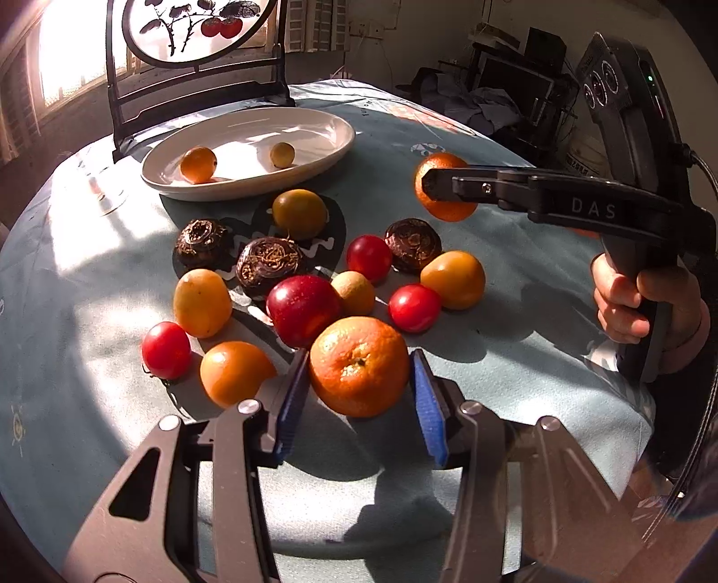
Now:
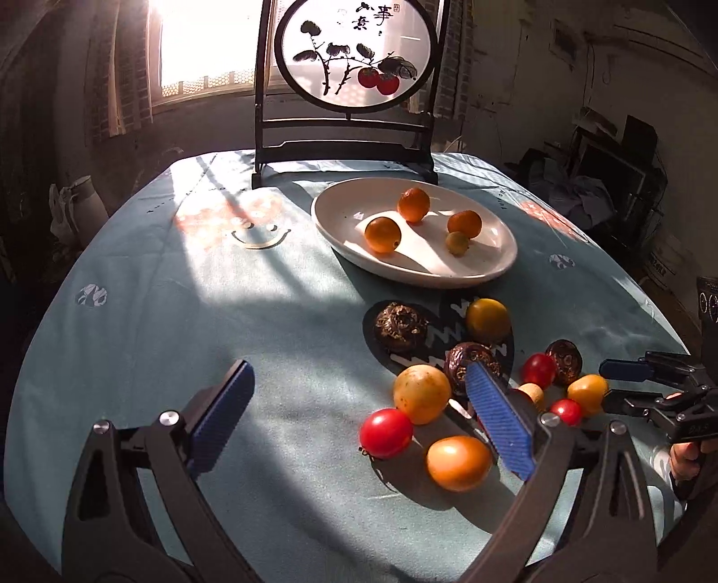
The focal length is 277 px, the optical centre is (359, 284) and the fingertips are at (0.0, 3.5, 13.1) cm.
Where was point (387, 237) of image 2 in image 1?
[201, 163]
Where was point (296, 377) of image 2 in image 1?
[112, 316]
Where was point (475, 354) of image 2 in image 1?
[265, 249]
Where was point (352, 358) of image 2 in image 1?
[159, 285]
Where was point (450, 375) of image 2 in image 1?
[238, 277]
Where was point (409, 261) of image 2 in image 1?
[230, 180]
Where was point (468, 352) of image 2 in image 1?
[256, 247]
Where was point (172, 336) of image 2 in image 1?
[42, 314]
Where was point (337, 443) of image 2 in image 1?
[138, 371]
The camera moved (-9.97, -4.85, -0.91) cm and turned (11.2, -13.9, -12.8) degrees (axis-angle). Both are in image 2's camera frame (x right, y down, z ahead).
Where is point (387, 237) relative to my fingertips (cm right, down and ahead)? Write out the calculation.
Same point in image 1: (201, 163)
Lens distortion: too large to triangulate
Depth by eye ≈ 27.8 cm
Right of the camera ≈ 2.9 cm
Down from the camera ≈ -4.9 cm
From the fingertips = (right, down, depth) − fingertips = (2.9, -4.9, 27.8) − (0.0, 3.5, 13.1) = (2.9, -8.4, 14.7) cm
Between the fingers? no
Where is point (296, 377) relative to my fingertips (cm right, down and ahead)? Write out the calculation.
Same point in image 1: (112, 316)
Lens distortion: too large to triangulate
Depth by eye ≈ 18.3 cm
Right of the camera ≈ -4.4 cm
Down from the camera ≈ 6.5 cm
From the fingertips = (right, down, depth) − fingertips = (-4.4, 6.5, 18.3) − (0.0, 3.5, 13.1) = (-4.4, 3.0, 5.2) cm
Between the fingers? no
